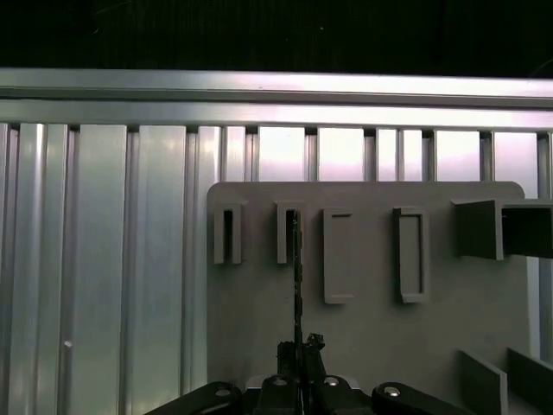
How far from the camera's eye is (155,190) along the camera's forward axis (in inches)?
8.79

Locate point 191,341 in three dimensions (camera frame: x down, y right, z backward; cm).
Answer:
(8.4, -5.4, -22.1)

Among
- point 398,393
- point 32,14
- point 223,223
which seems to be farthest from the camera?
point 32,14

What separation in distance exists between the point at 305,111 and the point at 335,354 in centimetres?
15.8

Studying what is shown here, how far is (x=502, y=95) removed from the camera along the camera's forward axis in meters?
0.23

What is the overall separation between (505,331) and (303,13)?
106.5cm

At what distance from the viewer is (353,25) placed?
40.81 inches

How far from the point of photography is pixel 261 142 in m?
0.23

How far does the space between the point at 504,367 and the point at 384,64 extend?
998mm

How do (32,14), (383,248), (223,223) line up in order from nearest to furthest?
(223,223)
(383,248)
(32,14)

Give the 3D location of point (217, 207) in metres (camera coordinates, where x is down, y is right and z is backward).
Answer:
(-0.002, -0.033, -0.195)

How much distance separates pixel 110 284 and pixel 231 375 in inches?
3.83

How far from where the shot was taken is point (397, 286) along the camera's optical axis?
214 millimetres

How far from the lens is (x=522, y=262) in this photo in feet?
0.72

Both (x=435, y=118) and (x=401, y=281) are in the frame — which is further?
(x=435, y=118)

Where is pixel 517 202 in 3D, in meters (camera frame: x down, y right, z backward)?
(-0.005, 0.131, -0.184)

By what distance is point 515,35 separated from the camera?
1056 mm

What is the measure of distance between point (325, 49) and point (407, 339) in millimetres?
996

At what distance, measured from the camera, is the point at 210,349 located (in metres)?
0.21

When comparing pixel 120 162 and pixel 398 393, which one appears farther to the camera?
pixel 120 162

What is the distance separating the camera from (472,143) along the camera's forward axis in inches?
9.00

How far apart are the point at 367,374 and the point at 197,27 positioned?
3.539 ft

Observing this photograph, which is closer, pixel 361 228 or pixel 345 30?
pixel 361 228
